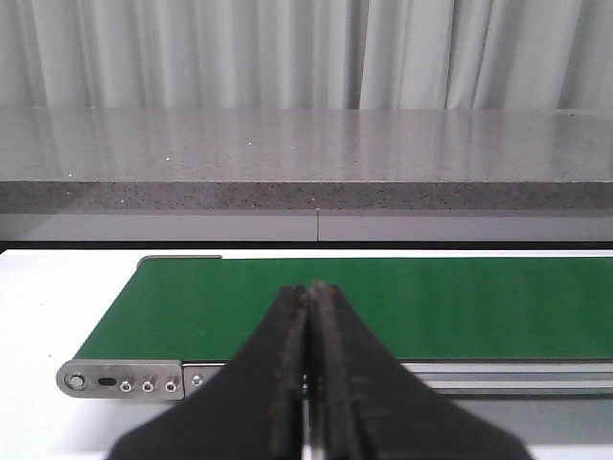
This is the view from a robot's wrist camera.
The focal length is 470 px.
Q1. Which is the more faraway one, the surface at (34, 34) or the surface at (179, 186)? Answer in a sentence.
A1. I'd go with the surface at (34, 34).

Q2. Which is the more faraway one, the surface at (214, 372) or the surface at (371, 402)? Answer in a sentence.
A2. I'd go with the surface at (214, 372).

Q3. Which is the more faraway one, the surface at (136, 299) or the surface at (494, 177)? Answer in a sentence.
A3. I'd go with the surface at (494, 177).

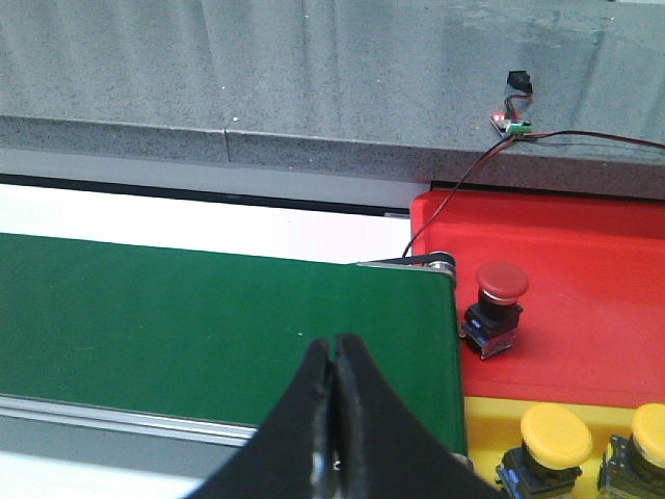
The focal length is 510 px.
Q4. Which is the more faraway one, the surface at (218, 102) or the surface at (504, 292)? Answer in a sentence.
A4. I'd go with the surface at (218, 102).

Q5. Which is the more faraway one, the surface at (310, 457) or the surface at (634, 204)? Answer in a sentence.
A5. I'd go with the surface at (634, 204).

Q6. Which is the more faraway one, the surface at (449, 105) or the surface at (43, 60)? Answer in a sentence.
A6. I'd go with the surface at (43, 60).

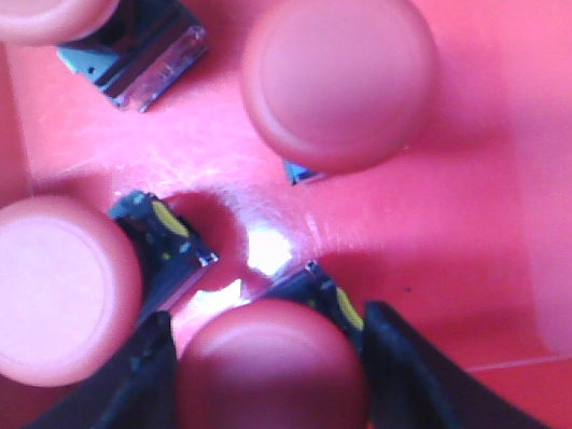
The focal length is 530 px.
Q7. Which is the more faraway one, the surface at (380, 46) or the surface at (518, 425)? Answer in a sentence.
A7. I'd go with the surface at (380, 46).

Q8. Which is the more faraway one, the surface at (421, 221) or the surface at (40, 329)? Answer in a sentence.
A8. I'd go with the surface at (421, 221).

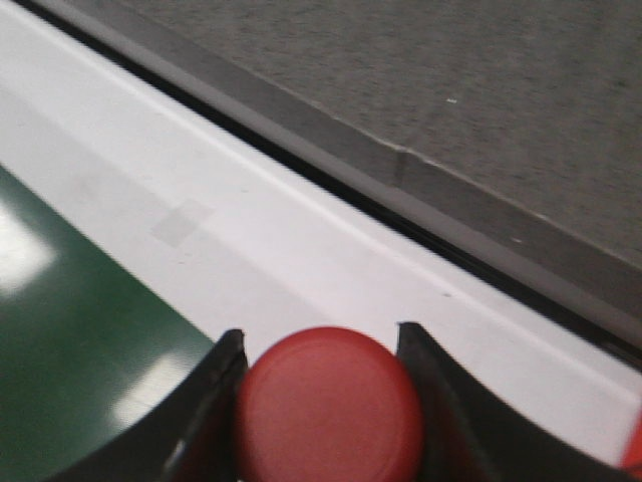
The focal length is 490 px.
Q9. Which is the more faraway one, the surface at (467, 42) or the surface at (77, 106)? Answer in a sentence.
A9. I'd go with the surface at (77, 106).

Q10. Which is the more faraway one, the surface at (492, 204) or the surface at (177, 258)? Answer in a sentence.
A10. I'd go with the surface at (177, 258).

